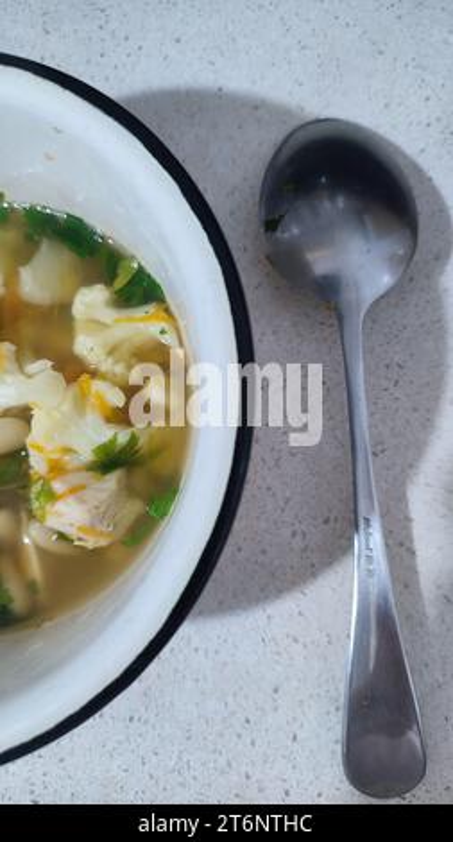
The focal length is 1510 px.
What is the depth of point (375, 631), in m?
0.395
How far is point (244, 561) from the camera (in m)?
0.410
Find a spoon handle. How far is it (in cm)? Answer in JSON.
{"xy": [373, 624], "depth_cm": 39.5}
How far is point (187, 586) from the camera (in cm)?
35.4
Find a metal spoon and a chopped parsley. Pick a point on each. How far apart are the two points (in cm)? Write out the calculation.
Metal spoon: at (351, 271), depth: about 41.5 cm
Chopped parsley: at (63, 230), depth: about 42.2 cm
Gap in the image plane: about 8.1 cm
Depth gap = 42.2 - 41.5 = 0.7 cm
Total distance = sqrt(gap in the image plane^2 + depth gap^2) = sqrt(8.1^2 + 0.7^2) = 8.1 cm
